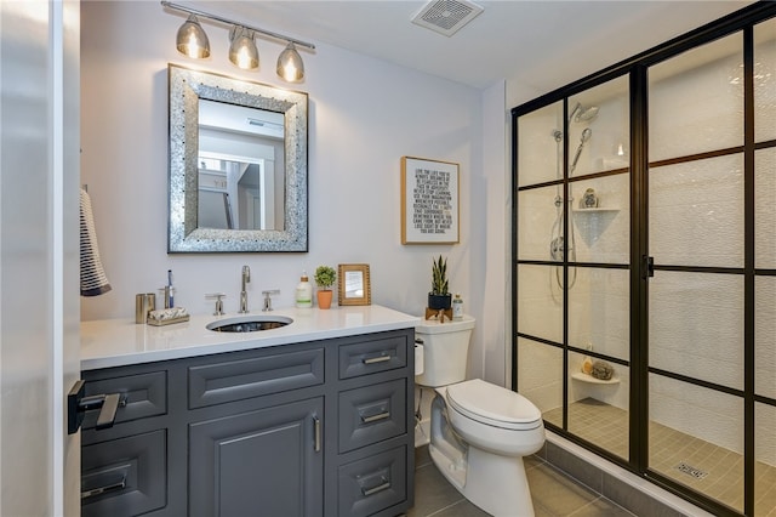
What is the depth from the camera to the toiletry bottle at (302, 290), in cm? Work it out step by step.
Edge pixels: (304, 272), (304, 308)
Real size across the view ~ 17.9 cm
Size in pixels = 308 - 272 = 36 px
Focal length ~ 370 px
Depth = focal length * real size / size in pixels = 370 * 17.9 / 36 = 184.0 cm
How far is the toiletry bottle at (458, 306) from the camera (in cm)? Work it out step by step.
Edge pixels: (457, 293), (457, 318)
Real size across the view ~ 14.2 cm
Size in pixels = 318 - 293 = 25 px
Depth = focal length * real size / size in pixels = 370 * 14.2 / 25 = 210.2 cm
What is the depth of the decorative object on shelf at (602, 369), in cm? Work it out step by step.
Edge pixels: (591, 371), (615, 371)
Real size across the view ~ 13.3 cm
Size in pixels = 615 - 591 = 24 px
Depth = focal length * real size / size in pixels = 370 * 13.3 / 24 = 205.0 cm
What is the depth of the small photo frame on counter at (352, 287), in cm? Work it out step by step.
Edge pixels: (354, 263), (354, 306)
Real size across the view ~ 23.0 cm
Size in pixels = 306 - 263 = 43 px
Depth = focal length * real size / size in pixels = 370 * 23.0 / 43 = 197.9 cm
